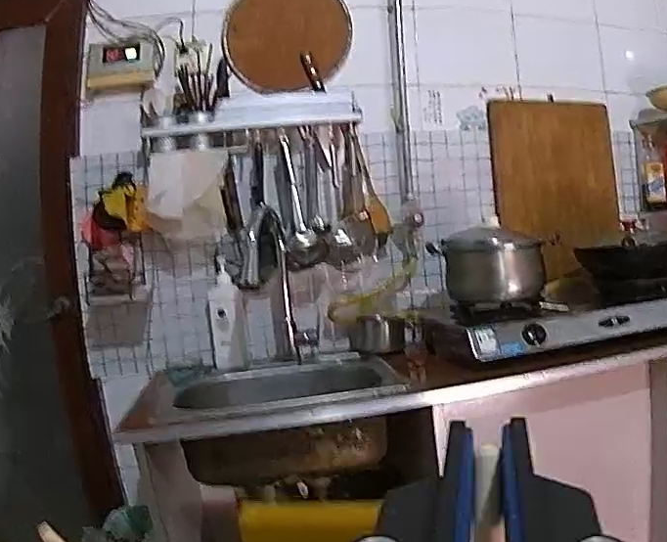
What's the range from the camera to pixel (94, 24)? 1.55 metres
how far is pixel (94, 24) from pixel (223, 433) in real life 1.22 metres
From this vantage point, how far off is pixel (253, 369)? 1.50 metres
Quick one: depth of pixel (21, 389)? 1.57 metres
